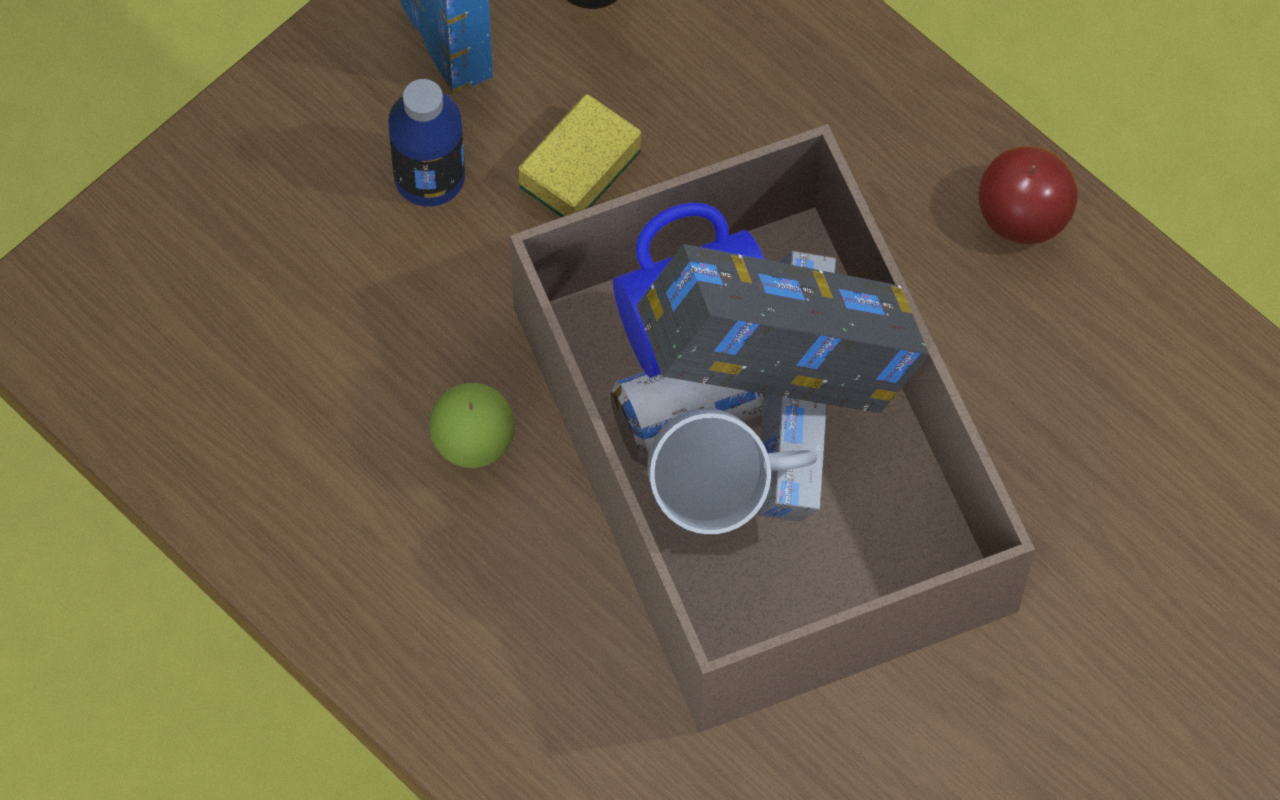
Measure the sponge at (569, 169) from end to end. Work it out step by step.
True size ≈ 9.2 cm
Edges: (540, 202), (618, 116)
Apparent size = sqrt((618 - 540)^2 + (202 - 116)^2) = 116 px
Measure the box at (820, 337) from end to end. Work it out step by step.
True size ≈ 21.9 cm
Edges: (637, 303), (926, 358)
Apparent size = sqrt((926 - 637)^2 + (358 - 303)^2) = 294 px
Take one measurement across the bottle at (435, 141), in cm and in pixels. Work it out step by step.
True size ≈ 5.5 cm
Edges: (390, 145), (462, 140)
Apparent size = sqrt((462 - 390)^2 + (145 - 140)^2) = 72 px
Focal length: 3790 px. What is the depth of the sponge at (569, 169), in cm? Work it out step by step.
Depth = focal length * true size / apparent size = 3790 * 9.2 / 116 = 300.6 cm
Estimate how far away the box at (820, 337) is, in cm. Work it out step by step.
Depth = focal length * true size / apparent size = 3790 * 21.9 / 294 = 282.3 cm
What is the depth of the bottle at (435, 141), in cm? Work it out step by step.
Depth = focal length * true size / apparent size = 3790 * 5.5 / 72 = 289.5 cm
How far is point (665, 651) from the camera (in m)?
2.83
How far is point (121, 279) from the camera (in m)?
2.97
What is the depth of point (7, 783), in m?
3.53
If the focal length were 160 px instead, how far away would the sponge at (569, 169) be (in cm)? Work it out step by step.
Depth = focal length * true size / apparent size = 160 * 9.2 / 116 = 12.7 cm
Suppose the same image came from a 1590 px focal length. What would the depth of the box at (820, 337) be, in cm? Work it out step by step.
Depth = focal length * true size / apparent size = 1590 * 21.9 / 294 = 118.4 cm
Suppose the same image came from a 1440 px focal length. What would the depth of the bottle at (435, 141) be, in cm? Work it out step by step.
Depth = focal length * true size / apparent size = 1440 * 5.5 / 72 = 110.0 cm
